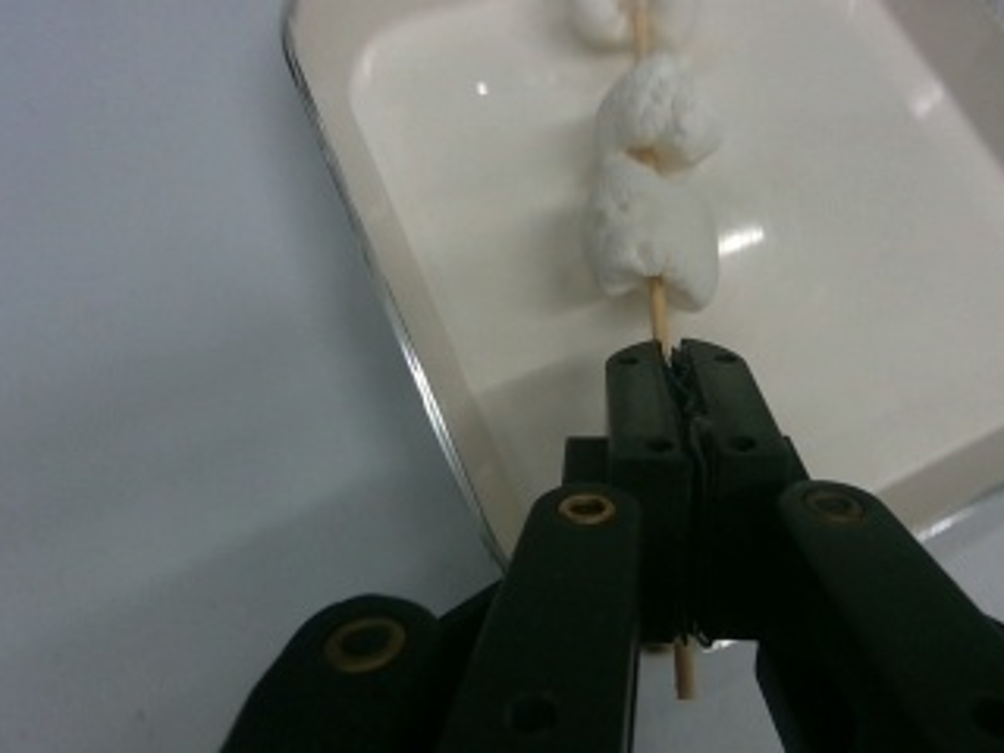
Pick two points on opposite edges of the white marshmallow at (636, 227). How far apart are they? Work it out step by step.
True size ≈ 2.2 cm
Edges: (584, 218), (717, 243)
Apparent size = √((717 - 584)² + (243 - 218)²) = 135 px
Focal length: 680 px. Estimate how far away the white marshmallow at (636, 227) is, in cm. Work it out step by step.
Distance from the camera = focal length · true size / apparent size = 680 · 2.2 / 135 = 11.1 cm
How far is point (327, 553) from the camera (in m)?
0.116
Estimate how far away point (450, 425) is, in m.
0.115
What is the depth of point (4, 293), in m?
0.124
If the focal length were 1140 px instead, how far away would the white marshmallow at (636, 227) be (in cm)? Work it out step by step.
Distance from the camera = focal length · true size / apparent size = 1140 · 2.2 / 135 = 18.6 cm
